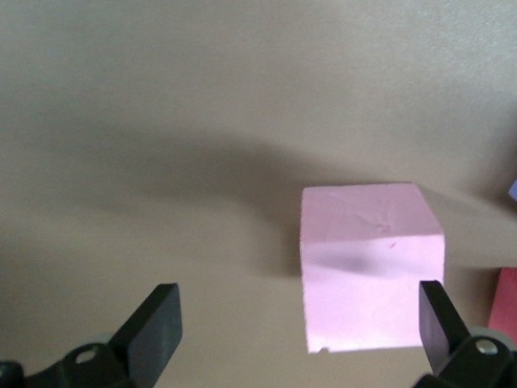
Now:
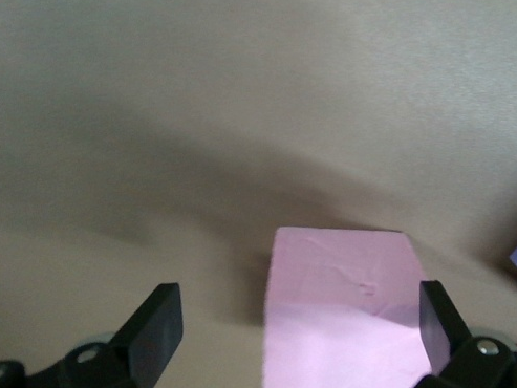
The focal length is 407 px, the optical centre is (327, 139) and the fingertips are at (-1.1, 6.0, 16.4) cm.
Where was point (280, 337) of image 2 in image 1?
[314, 270]
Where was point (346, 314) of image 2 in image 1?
[367, 248]
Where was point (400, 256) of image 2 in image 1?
[411, 201]
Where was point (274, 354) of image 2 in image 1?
[311, 288]
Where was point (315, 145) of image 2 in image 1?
[321, 118]
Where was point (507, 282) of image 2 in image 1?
[506, 213]
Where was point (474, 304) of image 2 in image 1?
[482, 237]
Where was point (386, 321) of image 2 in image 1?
[401, 250]
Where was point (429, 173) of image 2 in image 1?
[425, 128]
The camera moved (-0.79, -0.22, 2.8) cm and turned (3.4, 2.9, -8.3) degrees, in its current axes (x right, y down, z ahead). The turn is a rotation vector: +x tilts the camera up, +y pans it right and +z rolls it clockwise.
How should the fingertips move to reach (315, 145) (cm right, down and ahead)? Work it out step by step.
In image 1: (321, 118)
Lens distortion: small
With the camera's turn undone = (321, 118) rotated by (-3.4, -2.9, 8.3) degrees = (302, 140)
Shift in x = 302 − 315 = -13 px
Pixels from centre = 302 − 327 = -25 px
Depth = (focal length × move right − pixels from centre × move ahead) / shift = (407 × (-0.79) − (-25) × 2.8) / (-13) = (-321.53 − (-70)) / (-13) = -251.53 / (-13) = 19.3 cm
Right of the camera = (x − centre x) × depth / focal length = (315 − 327) × 19.3 / 407 = -0.6 cm
Down from the camera = (y − centre y) × depth / focal length = (145 − 139) × 19.3 / 407 = 0.3 cm
From the fingertips = (right, down, depth) − fingertips = (-0.6, 0.3, 19.3) − (-1.1, 6.0, 16.4) = (0.5, -5.7, 2.9) cm
Is that point where the fingertips would close? no
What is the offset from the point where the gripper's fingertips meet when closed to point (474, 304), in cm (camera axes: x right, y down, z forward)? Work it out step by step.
In image 1: (482, 237)
Lens distortion: small
With the camera's turn undone = (482, 237) rotated by (-3.4, -2.9, 8.3) degrees = (444, 281)
Shift in x = 444 − 474 = -30 px
Pixels from centre = 444 − 327 = 117 px
Depth = (focal length × move right − pixels from centre × move ahead) / shift = (407 × (-0.79) − 117 × 2.8) / (-30) = (-321.53 − 327.6) / (-30) = -649.13 / (-30) = 21.6 cm
Right of the camera = (x − centre x) × depth / focal length = (474 − 327) × 21.6 / 407 = 7.8 cm
Down from the camera = (y − centre y) × depth / focal length = (304 − 139) × 21.6 / 407 = 8.8 cm
From the fingertips = (right, down, depth) − fingertips = (7.8, 8.8, 21.6) − (-1.1, 6.0, 16.4) = (8.9, 2.8, 5.2) cm
Is that point where the fingertips would close? no
